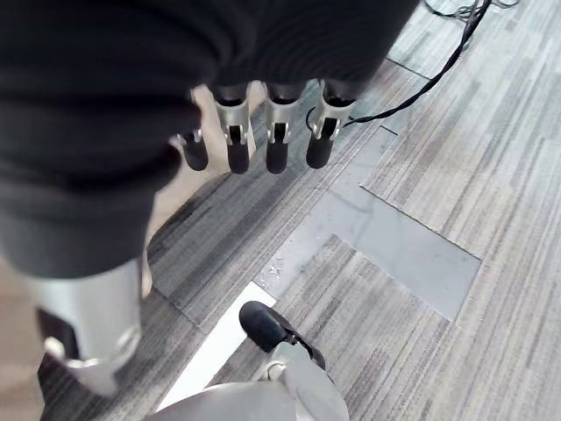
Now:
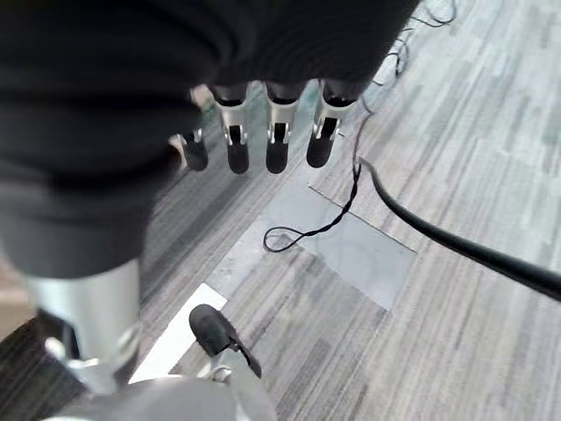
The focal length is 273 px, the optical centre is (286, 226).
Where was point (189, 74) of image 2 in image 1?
on the gripper
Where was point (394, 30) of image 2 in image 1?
on the gripper
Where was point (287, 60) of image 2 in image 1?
on the gripper
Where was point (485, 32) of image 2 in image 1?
on the gripper
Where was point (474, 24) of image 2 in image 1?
on the gripper
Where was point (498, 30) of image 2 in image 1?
on the gripper
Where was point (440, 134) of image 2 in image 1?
on the gripper
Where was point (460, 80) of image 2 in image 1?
on the gripper
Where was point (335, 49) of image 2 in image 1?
on the gripper
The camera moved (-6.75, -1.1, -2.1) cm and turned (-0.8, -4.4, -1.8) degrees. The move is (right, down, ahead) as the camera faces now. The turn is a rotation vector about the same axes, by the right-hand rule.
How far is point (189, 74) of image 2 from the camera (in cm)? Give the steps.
In image 1: it moves with the camera, so can't triangulate
Depth ≈ 8.6 cm
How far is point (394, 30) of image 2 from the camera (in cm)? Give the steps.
In image 1: it moves with the camera, so can't triangulate
Depth ≈ 4.9 cm
